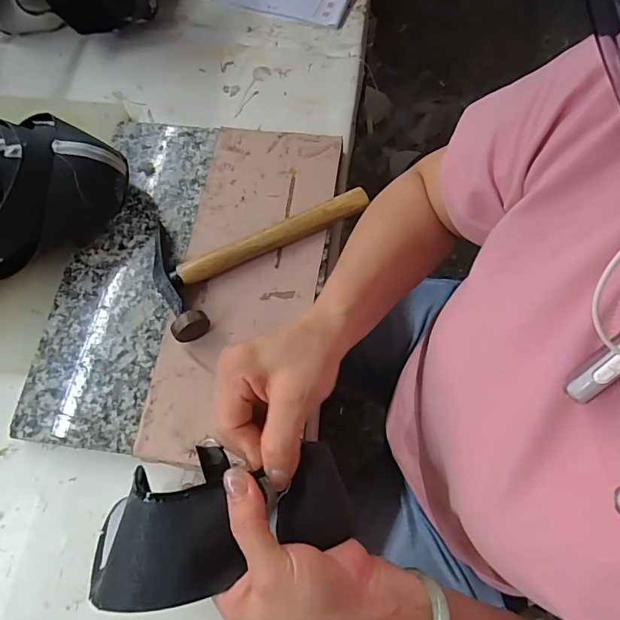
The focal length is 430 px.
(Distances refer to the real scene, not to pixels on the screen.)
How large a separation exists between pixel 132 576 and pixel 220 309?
0.818ft

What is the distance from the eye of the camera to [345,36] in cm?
61.1

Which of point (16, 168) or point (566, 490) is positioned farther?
point (16, 168)

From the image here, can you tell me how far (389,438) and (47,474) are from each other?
349mm

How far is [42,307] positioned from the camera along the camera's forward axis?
0.46m

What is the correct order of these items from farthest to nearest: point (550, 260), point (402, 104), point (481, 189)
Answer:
point (402, 104) > point (481, 189) > point (550, 260)

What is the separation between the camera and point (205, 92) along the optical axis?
23.06 inches

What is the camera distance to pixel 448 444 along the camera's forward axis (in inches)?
11.82

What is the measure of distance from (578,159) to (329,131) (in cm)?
39.0

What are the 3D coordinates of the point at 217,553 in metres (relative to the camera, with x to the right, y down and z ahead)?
(-0.053, 0.141, 0.253)

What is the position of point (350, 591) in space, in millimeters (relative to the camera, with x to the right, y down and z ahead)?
(23, 161, 247)

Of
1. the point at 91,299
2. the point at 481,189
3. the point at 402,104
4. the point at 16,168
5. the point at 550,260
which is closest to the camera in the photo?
the point at 550,260

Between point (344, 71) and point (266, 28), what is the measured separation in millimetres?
135

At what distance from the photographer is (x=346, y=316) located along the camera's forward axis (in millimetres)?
303

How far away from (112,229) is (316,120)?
287mm

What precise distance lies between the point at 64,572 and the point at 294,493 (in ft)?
0.86

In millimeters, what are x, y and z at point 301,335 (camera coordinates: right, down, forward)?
(-5, 17, 278)

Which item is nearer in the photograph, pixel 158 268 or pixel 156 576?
pixel 156 576

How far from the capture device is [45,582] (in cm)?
39.5

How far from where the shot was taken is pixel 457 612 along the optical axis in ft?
0.97

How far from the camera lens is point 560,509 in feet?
0.70

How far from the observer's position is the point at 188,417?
0.41 m

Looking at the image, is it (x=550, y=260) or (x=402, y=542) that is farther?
(x=402, y=542)
